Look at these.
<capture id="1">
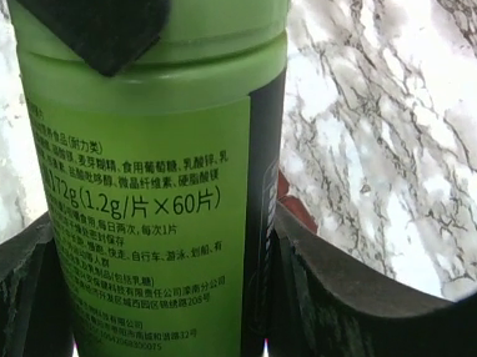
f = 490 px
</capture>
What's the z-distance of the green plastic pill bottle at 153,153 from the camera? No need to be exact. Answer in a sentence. In this image, the depth of the green plastic pill bottle at 153,153 is roughly 76 millimeters.
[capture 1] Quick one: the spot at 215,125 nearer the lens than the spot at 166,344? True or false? True.
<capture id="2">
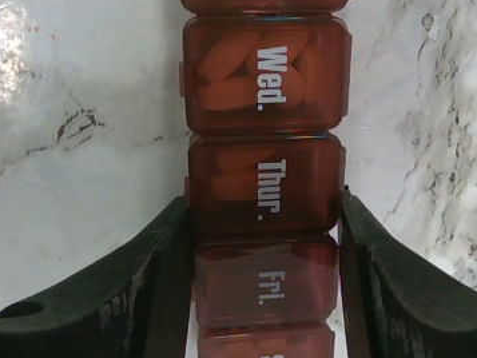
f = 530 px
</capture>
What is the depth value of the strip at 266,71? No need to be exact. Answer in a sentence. In this image, the depth of the strip at 266,71 is roughly 120 millimeters.
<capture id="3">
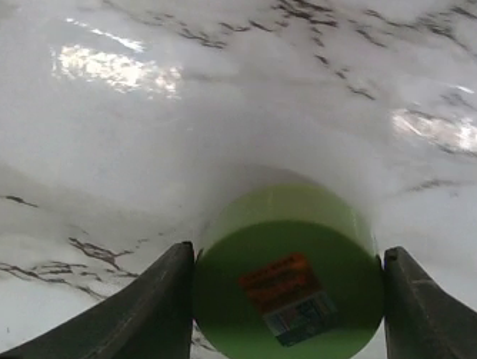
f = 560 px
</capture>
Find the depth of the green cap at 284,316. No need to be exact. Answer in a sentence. Along the camera's viewing axis, the green cap at 284,316 is 139 millimeters out.
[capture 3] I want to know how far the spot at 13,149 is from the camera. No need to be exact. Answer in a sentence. The distance between the camera and the spot at 13,149 comes out to 160 millimeters.
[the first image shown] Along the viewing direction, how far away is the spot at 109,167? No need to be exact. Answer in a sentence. The camera sees the spot at 109,167 at a depth of 78 millimeters.
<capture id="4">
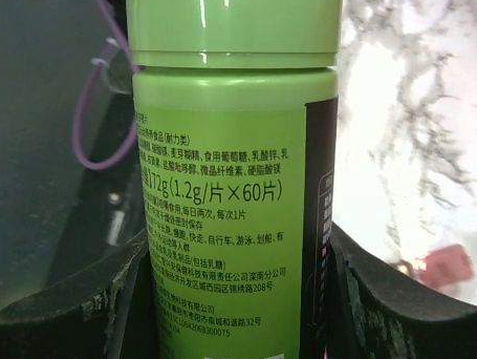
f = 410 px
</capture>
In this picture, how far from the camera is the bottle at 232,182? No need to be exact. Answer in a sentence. Looking through the camera, the bottle at 232,182 is about 83 millimeters away.
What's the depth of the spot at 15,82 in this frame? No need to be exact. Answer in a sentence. From the lens, the spot at 15,82 is about 565 millimeters away.
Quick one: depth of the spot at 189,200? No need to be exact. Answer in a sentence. Measured from the camera, the spot at 189,200 is 87 millimeters away.
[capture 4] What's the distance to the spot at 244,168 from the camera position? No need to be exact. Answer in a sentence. The distance between the camera and the spot at 244,168 comes out to 82 millimeters.
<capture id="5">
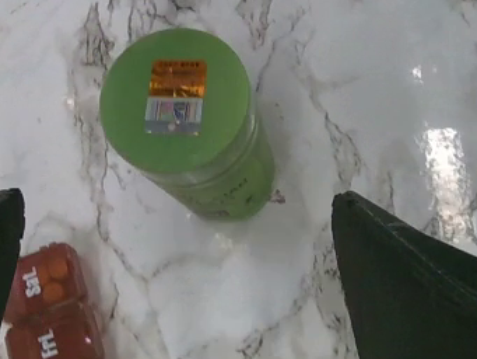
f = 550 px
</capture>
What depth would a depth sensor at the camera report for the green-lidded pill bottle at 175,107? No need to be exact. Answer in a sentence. Judging by eye, the green-lidded pill bottle at 175,107 is 171 millimeters from the camera.
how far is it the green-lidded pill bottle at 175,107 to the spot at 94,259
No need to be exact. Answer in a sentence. The straight-line distance between the green-lidded pill bottle at 175,107 and the spot at 94,259 is 132 millimeters.
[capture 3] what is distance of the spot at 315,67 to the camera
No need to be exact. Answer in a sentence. Seen from the camera, the spot at 315,67 lies at a depth of 142 millimeters.
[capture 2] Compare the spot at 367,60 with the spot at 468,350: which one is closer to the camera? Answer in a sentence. Between the spot at 367,60 and the spot at 468,350, the one closer to the camera is the spot at 468,350.
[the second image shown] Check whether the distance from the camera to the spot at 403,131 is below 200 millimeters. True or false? True.
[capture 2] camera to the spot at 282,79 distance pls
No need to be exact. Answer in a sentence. The scene depth at the spot at 282,79 is 122 millimeters.
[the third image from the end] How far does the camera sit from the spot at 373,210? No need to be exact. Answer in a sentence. The z-distance from the camera to the spot at 373,210 is 158 millimeters.
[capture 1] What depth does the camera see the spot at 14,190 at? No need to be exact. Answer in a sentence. The image puts the spot at 14,190 at a depth of 294 millimeters.
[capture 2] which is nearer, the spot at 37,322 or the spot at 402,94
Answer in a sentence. Between the spot at 37,322 and the spot at 402,94, the one more in the foreground is the spot at 37,322.
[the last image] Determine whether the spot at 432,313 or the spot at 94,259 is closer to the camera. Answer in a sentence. Looking at the spot at 432,313 and the spot at 94,259, the camera sits closer to the spot at 432,313.
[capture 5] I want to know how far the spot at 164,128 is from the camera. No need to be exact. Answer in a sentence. The range from the camera to the spot at 164,128 is 170 millimeters.
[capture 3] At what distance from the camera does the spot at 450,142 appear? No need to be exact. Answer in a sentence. The spot at 450,142 lies at roughly 147 millimeters from the camera.
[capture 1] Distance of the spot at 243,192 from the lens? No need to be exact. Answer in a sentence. The spot at 243,192 has a depth from the camera of 88 millimeters.
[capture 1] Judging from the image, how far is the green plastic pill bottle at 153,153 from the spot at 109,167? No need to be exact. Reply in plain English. Straight-line distance, the green plastic pill bottle at 153,153 to the spot at 109,167: 8 millimeters.
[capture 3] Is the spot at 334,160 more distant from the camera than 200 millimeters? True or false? False.
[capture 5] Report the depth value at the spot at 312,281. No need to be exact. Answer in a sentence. The spot at 312,281 lies at roughly 258 millimeters from the camera.
